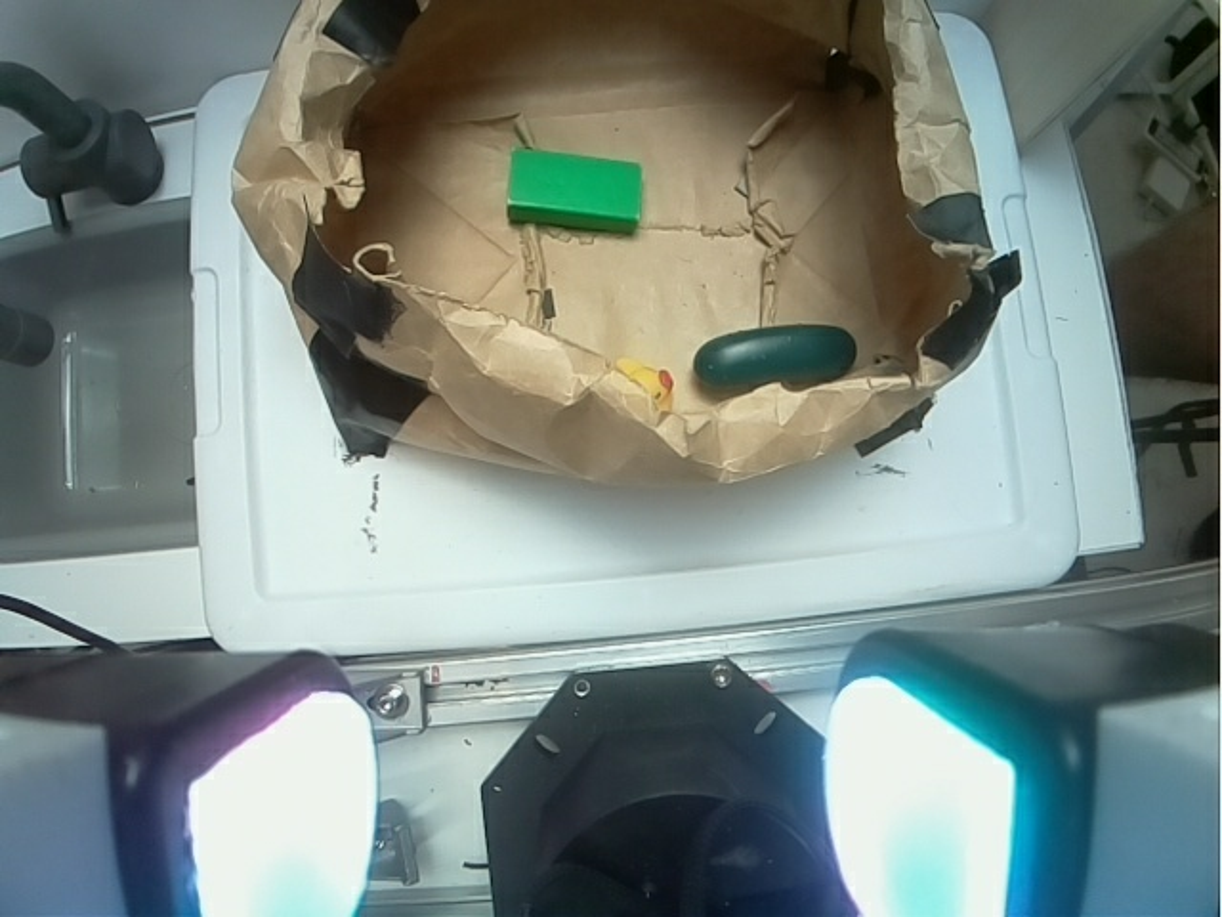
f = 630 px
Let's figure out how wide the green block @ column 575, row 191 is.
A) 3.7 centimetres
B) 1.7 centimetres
A
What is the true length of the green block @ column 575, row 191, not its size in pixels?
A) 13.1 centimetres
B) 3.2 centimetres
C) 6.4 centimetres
C
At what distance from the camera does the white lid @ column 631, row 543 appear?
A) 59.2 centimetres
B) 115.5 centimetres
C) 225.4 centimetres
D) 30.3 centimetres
D
